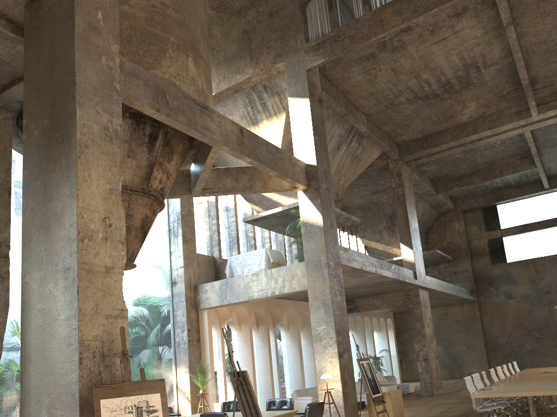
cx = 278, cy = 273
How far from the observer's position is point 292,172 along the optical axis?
36.3 feet

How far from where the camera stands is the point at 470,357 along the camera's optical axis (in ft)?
80.6

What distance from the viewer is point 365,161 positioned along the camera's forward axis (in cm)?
1778

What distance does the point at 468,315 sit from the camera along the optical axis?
24868mm

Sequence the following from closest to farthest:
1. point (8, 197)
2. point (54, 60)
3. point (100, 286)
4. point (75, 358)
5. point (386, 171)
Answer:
point (75, 358) < point (100, 286) < point (54, 60) < point (8, 197) < point (386, 171)

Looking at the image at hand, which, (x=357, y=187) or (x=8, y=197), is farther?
(x=357, y=187)

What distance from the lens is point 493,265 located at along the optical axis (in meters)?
24.8

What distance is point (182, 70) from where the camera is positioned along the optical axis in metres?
8.48

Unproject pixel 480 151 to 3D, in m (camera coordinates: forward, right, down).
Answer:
(19.49, 8.22, -4.98)

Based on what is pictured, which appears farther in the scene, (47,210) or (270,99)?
(270,99)

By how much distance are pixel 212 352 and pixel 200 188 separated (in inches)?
196

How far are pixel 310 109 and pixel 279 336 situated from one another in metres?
53.7

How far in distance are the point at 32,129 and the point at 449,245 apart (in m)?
23.4

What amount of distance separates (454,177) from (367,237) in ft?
16.6

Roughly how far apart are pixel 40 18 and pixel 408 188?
14832mm

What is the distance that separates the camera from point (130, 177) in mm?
8505

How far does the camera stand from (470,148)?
17.8m

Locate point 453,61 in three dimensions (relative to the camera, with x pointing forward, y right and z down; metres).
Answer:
(13.24, 4.84, -5.86)

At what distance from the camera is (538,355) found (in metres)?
23.2

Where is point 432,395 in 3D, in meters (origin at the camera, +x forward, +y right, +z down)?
(16.56, 5.34, 4.23)

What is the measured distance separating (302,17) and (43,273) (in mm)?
10166

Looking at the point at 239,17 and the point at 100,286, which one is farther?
the point at 239,17

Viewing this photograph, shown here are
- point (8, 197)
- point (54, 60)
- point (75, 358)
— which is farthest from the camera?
point (8, 197)
